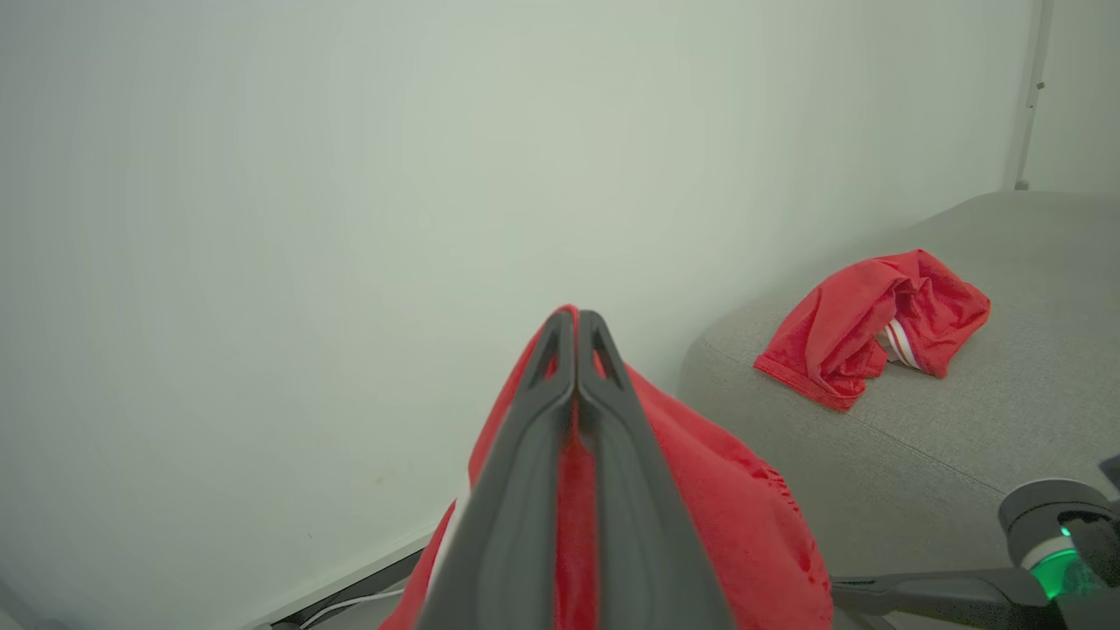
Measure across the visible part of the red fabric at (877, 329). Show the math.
True size ≈ 19.7 cm
Edges: (823, 403), (932, 256)
Size in pixels = √((932 − 823)² + (403 − 256)²) = 183 px
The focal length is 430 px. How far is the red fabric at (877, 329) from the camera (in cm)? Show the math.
Depth = focal length × true size / size in pixels = 430 × 19.7 / 183 = 46.3 cm
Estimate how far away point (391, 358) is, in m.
0.556
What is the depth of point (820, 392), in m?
0.465
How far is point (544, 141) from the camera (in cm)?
56.2
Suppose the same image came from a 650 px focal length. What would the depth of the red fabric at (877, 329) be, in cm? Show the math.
Depth = focal length × true size / size in pixels = 650 × 19.7 / 183 = 70.0 cm
